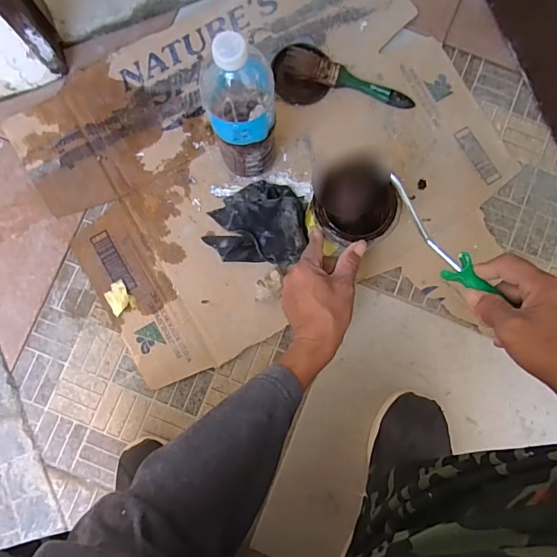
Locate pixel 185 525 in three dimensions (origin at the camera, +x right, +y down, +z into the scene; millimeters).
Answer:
(-70, 186, 318)

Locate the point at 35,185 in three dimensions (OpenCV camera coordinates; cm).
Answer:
(-36.3, -13.8, 63.2)

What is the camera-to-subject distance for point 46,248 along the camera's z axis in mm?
623

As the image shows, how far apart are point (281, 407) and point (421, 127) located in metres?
0.482

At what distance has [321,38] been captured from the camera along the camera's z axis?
0.658 m

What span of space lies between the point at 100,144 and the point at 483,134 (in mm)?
581

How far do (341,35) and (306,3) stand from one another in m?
0.074

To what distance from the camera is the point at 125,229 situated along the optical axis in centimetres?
61.8

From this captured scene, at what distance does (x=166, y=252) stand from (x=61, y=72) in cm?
32.2

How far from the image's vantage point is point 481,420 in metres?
0.608

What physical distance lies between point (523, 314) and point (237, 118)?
32.4 cm

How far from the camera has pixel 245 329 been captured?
607 millimetres

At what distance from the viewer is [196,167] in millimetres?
632

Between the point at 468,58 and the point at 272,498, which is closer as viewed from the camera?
the point at 272,498

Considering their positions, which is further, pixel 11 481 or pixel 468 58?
pixel 468 58

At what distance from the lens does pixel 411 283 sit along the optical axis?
0.625 m

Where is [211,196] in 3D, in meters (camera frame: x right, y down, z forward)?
(-0.099, -0.122, 0.630)

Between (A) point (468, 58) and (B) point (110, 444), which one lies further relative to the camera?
(A) point (468, 58)

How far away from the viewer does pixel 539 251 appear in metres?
0.636

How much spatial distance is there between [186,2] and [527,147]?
0.574 metres

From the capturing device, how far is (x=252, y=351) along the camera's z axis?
612 millimetres
